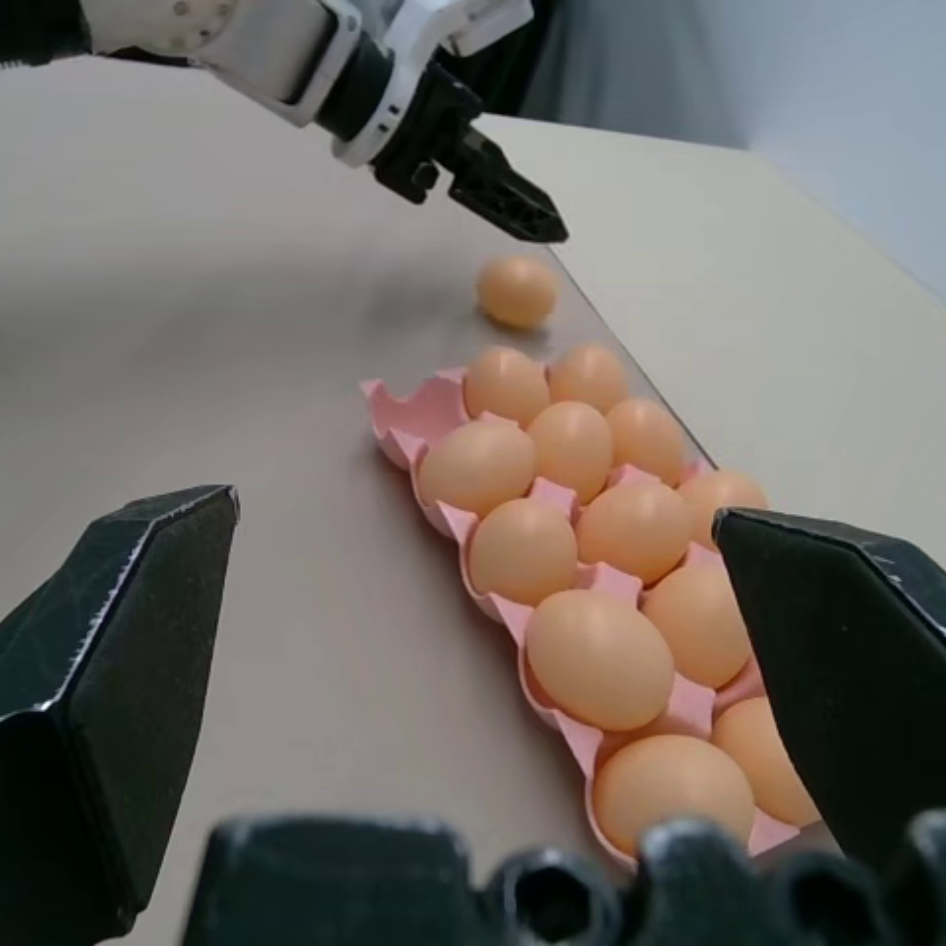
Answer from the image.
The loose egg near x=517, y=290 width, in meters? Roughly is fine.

0.05

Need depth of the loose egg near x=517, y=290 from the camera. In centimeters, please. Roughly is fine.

46

